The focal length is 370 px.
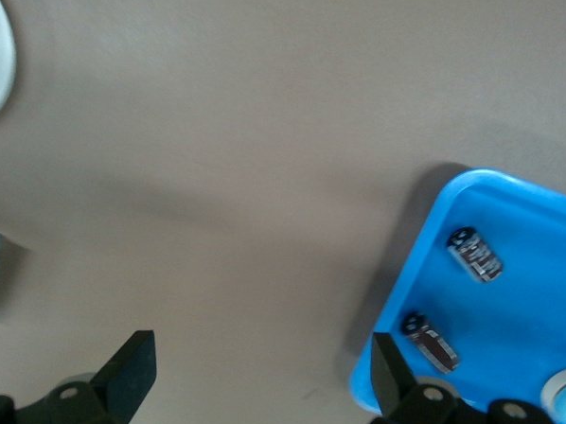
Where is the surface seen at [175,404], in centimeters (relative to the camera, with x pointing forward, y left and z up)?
(41.3, 12.2, -21.9)

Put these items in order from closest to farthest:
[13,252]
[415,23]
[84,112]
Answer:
1. [415,23]
2. [84,112]
3. [13,252]

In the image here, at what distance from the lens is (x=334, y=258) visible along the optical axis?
0.36m

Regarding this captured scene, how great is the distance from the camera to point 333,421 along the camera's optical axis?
414 mm

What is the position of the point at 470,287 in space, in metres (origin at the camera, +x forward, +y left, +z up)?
(0.360, -0.186, -0.075)

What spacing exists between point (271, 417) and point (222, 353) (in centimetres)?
10.0

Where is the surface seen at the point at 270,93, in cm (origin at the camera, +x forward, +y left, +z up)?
(31.9, 1.1, 10.3)

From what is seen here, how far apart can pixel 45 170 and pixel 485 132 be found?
0.40m

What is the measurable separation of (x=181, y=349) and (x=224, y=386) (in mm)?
65

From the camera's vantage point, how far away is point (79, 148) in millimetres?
337

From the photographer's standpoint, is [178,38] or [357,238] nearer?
[178,38]

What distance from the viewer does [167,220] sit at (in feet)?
1.16

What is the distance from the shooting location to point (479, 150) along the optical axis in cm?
32.6

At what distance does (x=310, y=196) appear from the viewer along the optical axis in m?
0.34

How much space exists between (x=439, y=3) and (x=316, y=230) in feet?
0.71

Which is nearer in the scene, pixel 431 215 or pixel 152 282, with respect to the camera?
pixel 431 215

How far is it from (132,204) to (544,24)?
0.39 m

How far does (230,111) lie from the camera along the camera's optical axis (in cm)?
32.4

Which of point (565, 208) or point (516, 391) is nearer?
point (565, 208)

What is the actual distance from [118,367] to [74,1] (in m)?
0.31

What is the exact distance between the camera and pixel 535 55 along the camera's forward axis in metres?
0.30

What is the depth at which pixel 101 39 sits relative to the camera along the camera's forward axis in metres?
0.31

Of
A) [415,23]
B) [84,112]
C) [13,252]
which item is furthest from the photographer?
[13,252]
